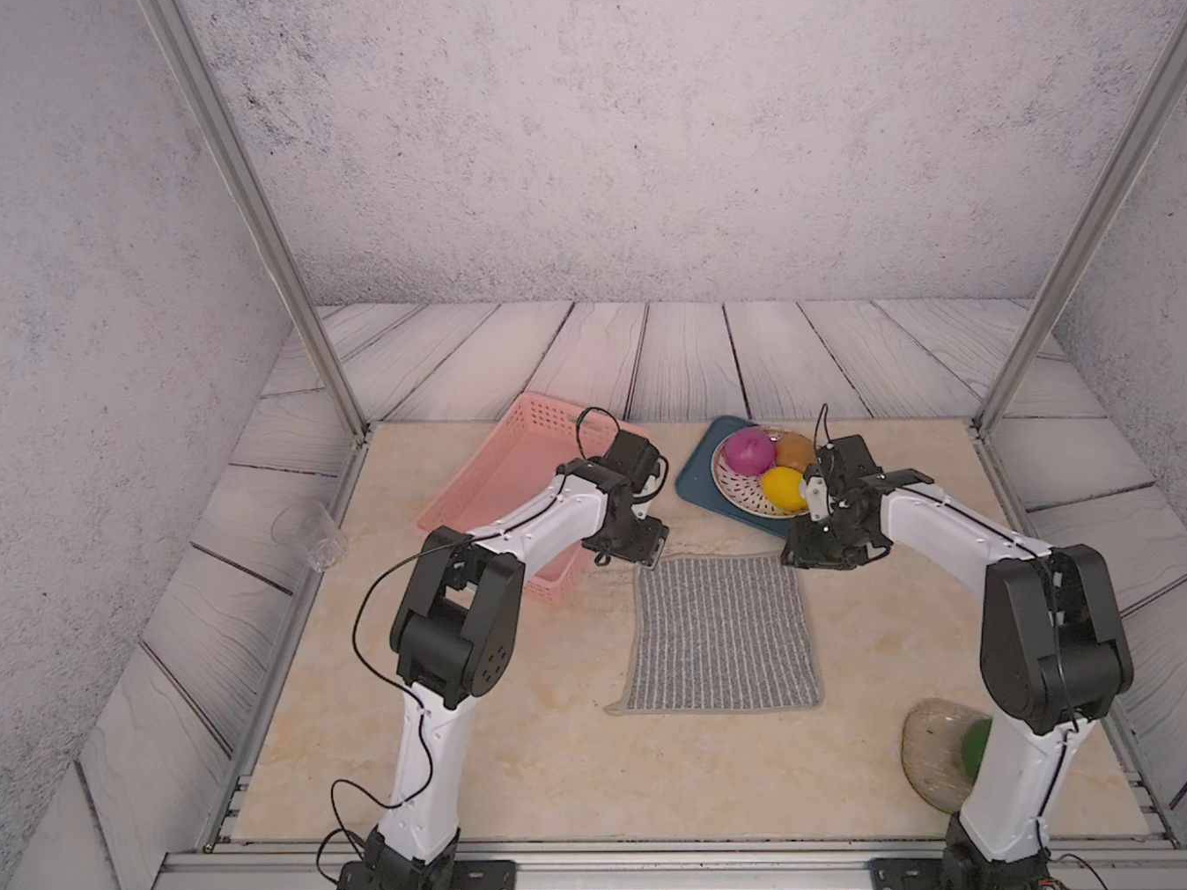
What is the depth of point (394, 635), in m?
0.578
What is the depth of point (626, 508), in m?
0.766
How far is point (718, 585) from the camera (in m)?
1.007
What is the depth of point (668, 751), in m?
0.856
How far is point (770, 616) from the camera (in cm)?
97.4
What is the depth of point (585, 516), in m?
0.701
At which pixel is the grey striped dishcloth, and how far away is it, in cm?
(725, 632), 96.0 cm
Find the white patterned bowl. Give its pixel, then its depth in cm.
(745, 493), 111.9 cm
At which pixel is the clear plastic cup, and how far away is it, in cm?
(306, 528), 104.4 cm
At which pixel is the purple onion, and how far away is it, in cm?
(749, 452), 110.8 cm
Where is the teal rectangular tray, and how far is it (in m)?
(696, 481), 1.143 m
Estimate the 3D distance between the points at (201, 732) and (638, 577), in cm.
60.2
